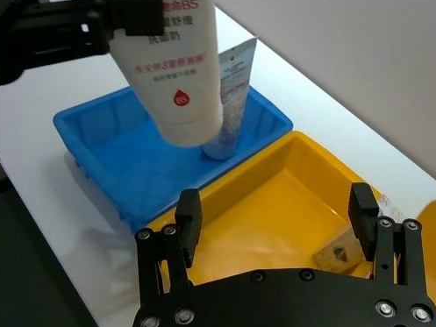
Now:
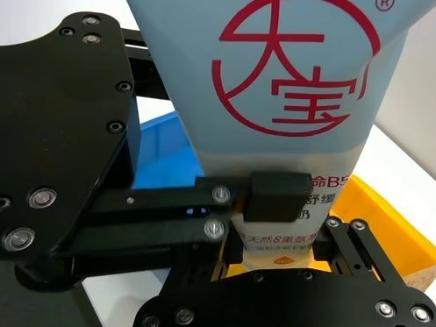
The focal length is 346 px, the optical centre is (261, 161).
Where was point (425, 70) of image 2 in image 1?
[365, 37]
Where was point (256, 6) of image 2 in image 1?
out of view
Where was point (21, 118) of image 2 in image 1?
out of view
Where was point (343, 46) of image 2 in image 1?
out of view
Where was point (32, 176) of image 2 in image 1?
out of view
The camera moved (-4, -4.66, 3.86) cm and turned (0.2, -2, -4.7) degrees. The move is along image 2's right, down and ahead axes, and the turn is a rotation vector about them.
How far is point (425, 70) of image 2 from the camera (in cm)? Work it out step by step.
Same point in image 1: (365, 37)
Lens distortion: small
Corrected for the turn = (365, 37) rotated by (-0.2, 2, 4.7) degrees = (388, 46)
Parallax in x = 388 − 425 = -37 px
Pixels from centre = 388 − 261 = 127 px
Depth = (focal length × move right − pixels from centre × move ahead) ÷ parallax = (346 × (-4) − 127 × 3.86) ÷ (-37) = (-1384 − 490.22) ÷ (-37) = -1874.22 ÷ (-37) = 50.7 cm
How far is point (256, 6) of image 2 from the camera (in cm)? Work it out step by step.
Same point in image 1: out of view, so can't triangulate
Depth by eye ≈ 7.4 cm
